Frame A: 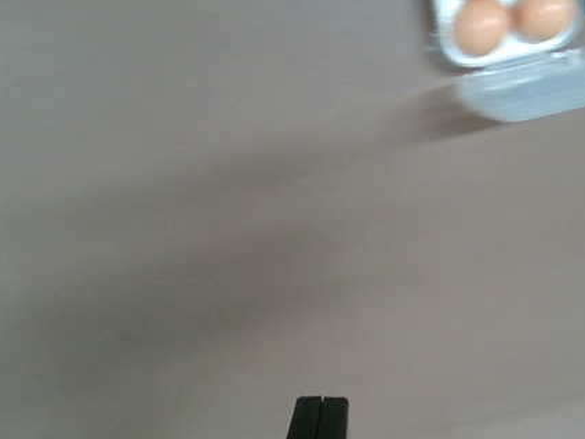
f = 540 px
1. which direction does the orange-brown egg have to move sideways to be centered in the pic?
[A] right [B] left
B
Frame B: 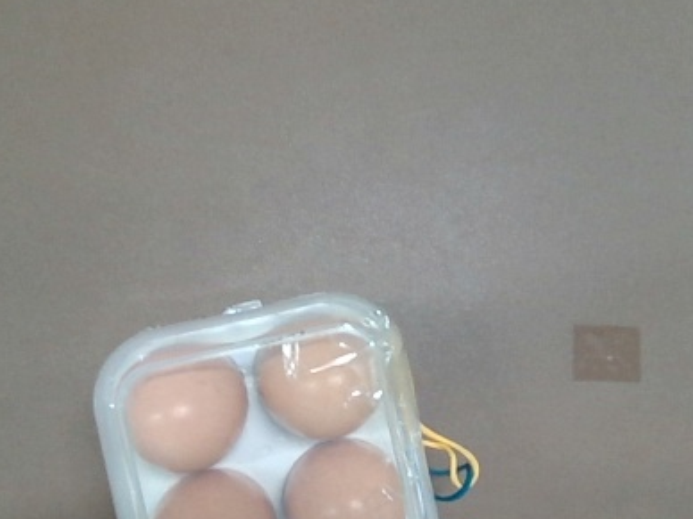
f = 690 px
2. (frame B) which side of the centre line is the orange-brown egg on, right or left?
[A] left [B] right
A
